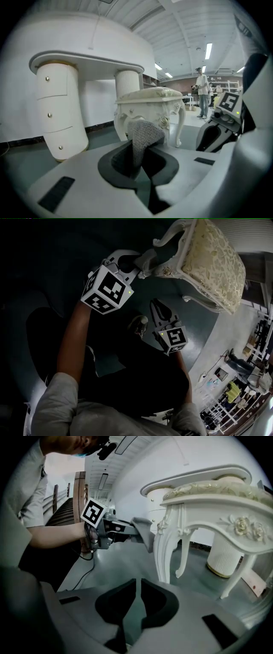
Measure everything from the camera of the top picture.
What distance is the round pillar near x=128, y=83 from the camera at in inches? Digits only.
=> 24.6
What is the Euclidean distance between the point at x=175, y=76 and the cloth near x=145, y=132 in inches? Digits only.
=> 253.0
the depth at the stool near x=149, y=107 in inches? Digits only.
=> 6.9
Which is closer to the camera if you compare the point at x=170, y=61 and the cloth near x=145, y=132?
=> cloth near x=145, y=132
